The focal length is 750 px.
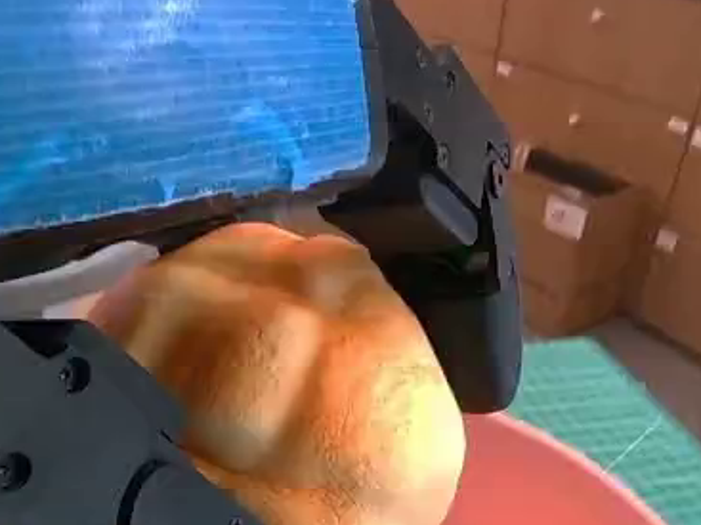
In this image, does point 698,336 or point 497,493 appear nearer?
point 497,493

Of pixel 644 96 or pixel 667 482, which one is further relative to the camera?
pixel 644 96

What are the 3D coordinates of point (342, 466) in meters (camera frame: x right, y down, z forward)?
(-0.001, 0.032, 0.115)

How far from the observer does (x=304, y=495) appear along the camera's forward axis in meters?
0.115

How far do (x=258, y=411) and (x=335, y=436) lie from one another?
0.012 m

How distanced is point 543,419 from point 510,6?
6.133 feet

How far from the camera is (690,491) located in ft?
1.171

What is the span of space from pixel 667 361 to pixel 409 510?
70.14 inches

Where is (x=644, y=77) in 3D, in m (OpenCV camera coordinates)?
(0.685, -0.430, 1.752)

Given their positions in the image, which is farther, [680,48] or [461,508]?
[680,48]

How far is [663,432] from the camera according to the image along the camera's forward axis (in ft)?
1.309

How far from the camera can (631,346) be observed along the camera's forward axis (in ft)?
5.855

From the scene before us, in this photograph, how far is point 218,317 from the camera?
0.120 meters

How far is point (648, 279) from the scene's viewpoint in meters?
1.807

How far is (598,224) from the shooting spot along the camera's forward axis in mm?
1711

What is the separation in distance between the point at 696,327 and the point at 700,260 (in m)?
0.159

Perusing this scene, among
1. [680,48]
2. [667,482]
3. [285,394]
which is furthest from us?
[680,48]

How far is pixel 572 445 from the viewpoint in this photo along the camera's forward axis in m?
0.383

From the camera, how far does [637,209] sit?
1761 mm

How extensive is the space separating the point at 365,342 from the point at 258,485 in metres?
0.028

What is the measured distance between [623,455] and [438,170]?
0.301 meters

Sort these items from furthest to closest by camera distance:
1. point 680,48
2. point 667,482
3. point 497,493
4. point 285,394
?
point 680,48
point 667,482
point 497,493
point 285,394

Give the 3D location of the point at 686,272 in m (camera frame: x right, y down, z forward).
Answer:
(0.781, 0.023, 1.719)
